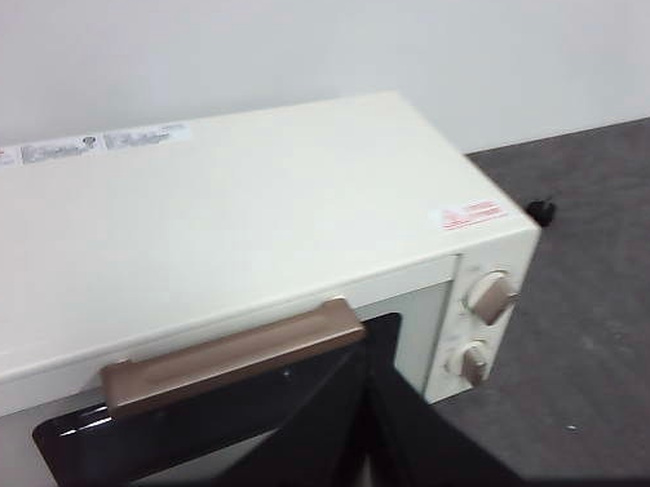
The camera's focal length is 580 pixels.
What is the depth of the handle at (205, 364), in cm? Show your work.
Real span: about 13.2 cm
Endpoints: (105, 394), (358, 320)
Span in the image = sqrt((358 - 105)^2 + (394 - 320)^2) = 264 px
Distance from the camera = focal length * real span / span in the image = 580 * 13.2 / 264 = 29.0 cm
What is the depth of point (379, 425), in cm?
9.9
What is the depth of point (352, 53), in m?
0.665
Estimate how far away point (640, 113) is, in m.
0.964
